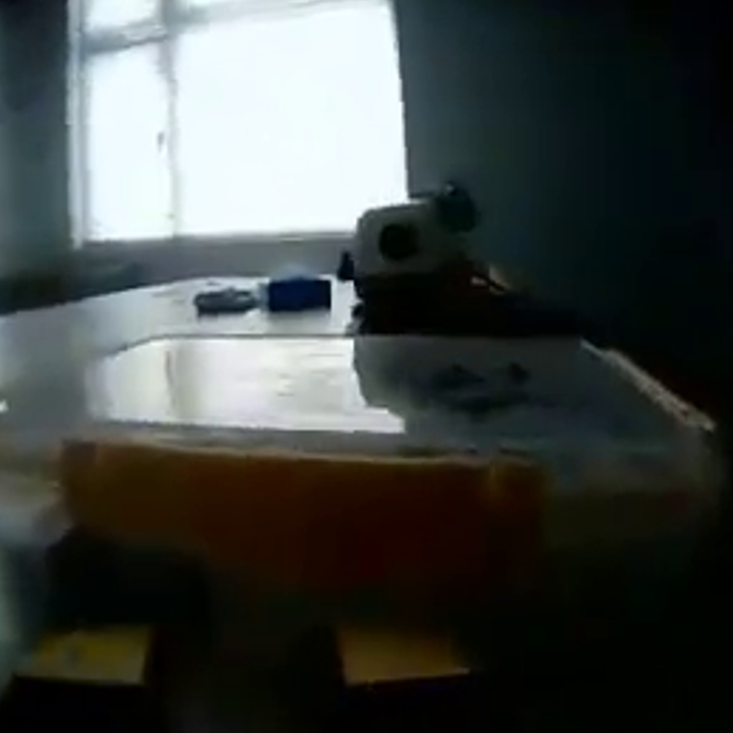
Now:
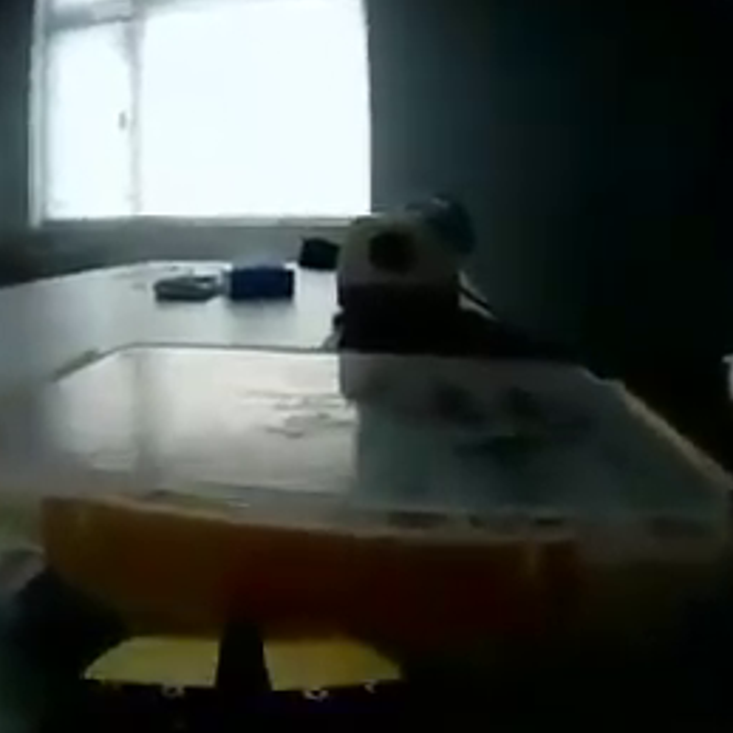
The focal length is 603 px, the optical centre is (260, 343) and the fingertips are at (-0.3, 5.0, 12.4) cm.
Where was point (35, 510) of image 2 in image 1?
[57, 454]
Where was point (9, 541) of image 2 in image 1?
[43, 492]
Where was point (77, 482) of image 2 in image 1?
[106, 431]
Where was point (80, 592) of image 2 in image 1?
[106, 538]
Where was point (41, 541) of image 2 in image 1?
[62, 484]
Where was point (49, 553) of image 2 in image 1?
[70, 496]
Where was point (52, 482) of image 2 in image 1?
[84, 432]
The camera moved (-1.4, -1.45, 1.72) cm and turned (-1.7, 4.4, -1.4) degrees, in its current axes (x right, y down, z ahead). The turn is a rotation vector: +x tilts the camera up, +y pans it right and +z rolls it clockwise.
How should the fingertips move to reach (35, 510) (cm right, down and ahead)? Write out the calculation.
Same point in image 1: (57, 454)
Lens distortion: too large to triangulate
Depth ~ 14.5 cm
Right of the camera ~ -5.9 cm
Down from the camera ~ 4.3 cm
Offset = (right, down, depth) - fingertips = (-5.9, 4.3, 14.5) - (-0.3, 5.0, 12.4) = (-5.6, -0.7, 2.1) cm
Between the fingers? no
